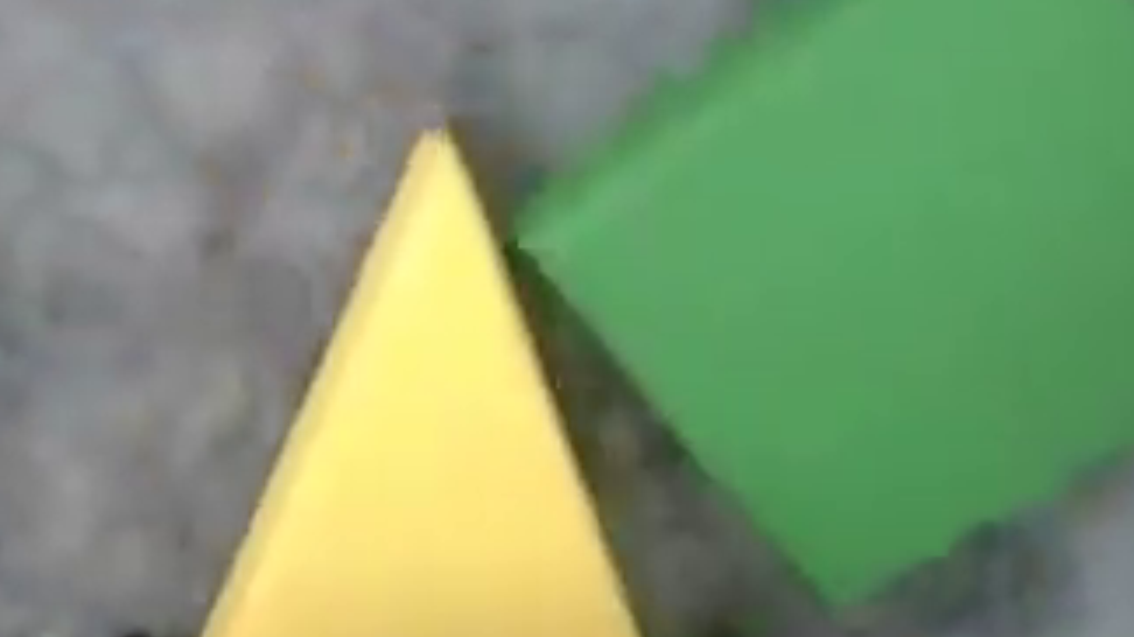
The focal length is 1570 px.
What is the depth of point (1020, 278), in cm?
9.5
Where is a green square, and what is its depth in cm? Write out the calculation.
Position in the image: (925, 236)
Edges: (767, 16), (1078, 469)
Span in the image = √((1078 - 767)² + (469 - 16)²) = 549 px
True span ≈ 3.5 cm
Depth = focal length × true span / span in the image = 1570 × 3.5 / 549 = 10.0 cm
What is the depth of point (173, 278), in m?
0.104
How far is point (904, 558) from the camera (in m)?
0.104
